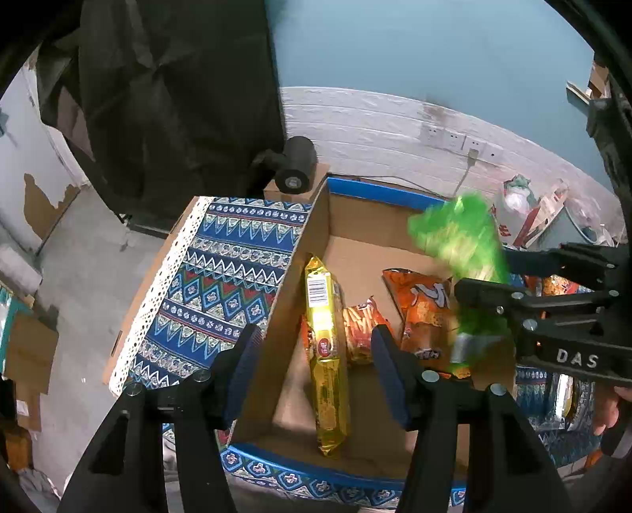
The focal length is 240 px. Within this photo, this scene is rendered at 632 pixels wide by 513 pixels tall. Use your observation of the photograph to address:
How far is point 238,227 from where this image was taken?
40.0 cm

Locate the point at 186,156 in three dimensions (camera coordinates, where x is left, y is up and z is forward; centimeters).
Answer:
(28.3, 22.3, 44.8)

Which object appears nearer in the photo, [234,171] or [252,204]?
[252,204]

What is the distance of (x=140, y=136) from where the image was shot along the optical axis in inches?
14.83

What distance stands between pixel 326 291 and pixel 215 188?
0.469m

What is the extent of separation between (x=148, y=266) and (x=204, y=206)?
2.093 ft

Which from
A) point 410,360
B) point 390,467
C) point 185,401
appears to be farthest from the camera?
point 390,467

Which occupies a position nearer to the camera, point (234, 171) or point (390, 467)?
point (390, 467)

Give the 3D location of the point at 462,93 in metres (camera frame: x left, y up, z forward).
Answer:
(-0.470, 0.531, 0.547)

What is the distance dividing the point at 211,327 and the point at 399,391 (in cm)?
29.9

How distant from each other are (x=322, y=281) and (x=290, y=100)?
2.528ft

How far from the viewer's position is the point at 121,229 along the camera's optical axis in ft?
3.102

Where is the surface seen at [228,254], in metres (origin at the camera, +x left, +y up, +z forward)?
(0.140, 0.004, 0.374)

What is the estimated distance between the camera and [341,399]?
20.3 centimetres

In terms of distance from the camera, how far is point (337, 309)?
10.05 inches

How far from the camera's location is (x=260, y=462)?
127mm

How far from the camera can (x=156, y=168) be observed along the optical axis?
0.465m

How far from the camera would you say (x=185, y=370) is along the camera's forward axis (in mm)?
262

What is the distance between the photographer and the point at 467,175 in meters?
0.786

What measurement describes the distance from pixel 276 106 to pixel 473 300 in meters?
0.837

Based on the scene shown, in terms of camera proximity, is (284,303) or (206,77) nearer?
(284,303)

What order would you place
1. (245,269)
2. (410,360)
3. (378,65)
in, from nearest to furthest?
(410,360)
(245,269)
(378,65)

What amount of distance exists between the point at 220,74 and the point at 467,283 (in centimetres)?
60.6
